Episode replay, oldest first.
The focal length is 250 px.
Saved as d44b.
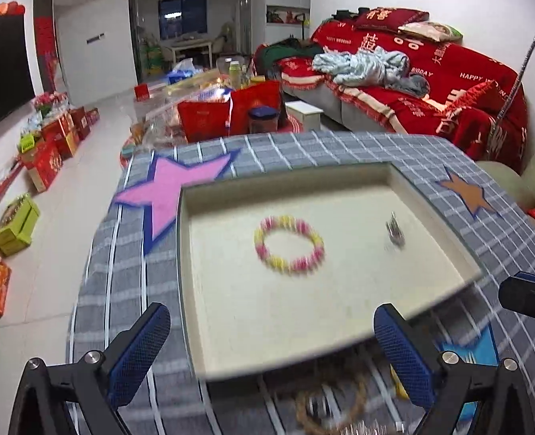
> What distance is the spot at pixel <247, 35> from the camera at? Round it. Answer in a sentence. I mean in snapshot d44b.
The spot at pixel <247, 35> sits about 4.3 metres away.
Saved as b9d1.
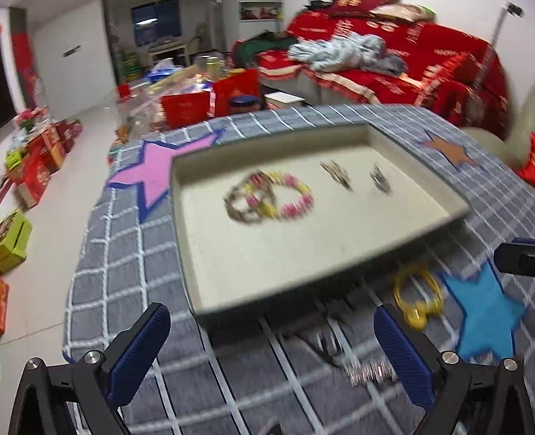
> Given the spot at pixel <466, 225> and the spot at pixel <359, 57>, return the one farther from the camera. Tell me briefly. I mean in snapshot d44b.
The spot at pixel <359, 57>, by depth.
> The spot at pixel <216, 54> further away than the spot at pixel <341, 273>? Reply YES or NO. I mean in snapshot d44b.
YES.
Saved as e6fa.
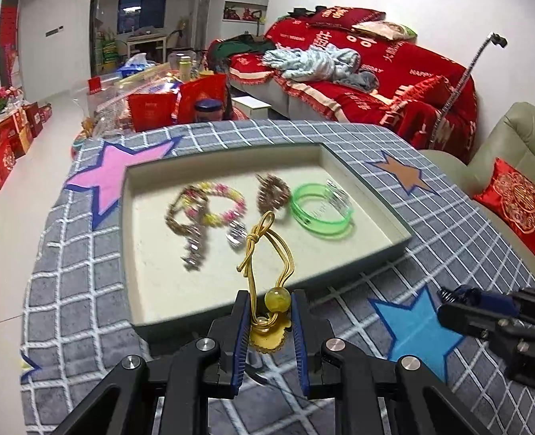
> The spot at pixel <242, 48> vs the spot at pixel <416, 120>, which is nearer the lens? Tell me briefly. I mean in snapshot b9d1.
the spot at pixel <416, 120>
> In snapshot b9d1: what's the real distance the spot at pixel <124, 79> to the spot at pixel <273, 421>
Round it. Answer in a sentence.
It comes to 5.7 metres.
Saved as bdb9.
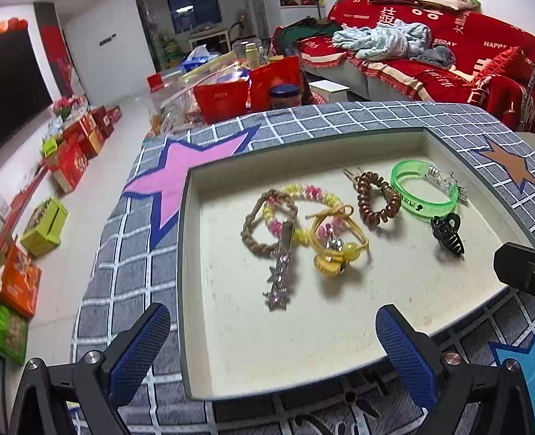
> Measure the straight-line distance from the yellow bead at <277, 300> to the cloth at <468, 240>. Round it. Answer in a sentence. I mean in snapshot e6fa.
It comes to 0.4 metres.
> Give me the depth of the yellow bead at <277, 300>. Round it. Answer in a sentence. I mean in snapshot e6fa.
Its depth is about 0.1 metres.
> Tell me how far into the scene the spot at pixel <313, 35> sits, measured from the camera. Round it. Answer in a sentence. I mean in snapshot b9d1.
It's roughly 2.1 metres from the lens.
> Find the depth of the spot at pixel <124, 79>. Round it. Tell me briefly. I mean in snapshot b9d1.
Maybe 3.9 metres.
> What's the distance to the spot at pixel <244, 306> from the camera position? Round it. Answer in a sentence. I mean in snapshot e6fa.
Its depth is about 0.1 metres.
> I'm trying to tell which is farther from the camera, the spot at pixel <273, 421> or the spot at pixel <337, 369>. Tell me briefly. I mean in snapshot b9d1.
The spot at pixel <337, 369>.
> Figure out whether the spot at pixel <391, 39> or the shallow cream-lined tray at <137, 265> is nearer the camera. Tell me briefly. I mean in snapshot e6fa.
Should be the shallow cream-lined tray at <137, 265>.
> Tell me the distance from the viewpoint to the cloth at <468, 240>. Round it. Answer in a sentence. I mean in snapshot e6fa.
The camera is 0.3 metres from the cloth at <468, 240>.
